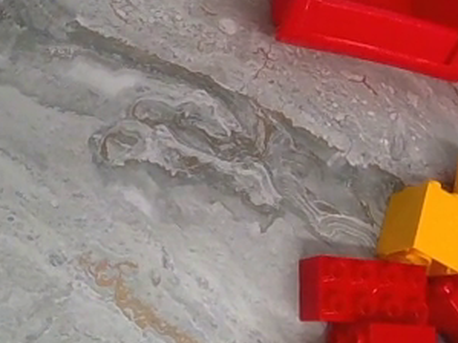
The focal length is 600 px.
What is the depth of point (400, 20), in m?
0.319
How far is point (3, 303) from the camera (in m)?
0.261
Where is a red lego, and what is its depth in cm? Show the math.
Position in the image: (340, 291)
Edges: (300, 289), (425, 289)
Apparent span = 425 − 300 = 125 px
Real span ≈ 6.4 cm
Depth = focal length × real span / apparent span = 600 × 6.4 / 125 = 30.7 cm
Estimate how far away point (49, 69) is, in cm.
29.7
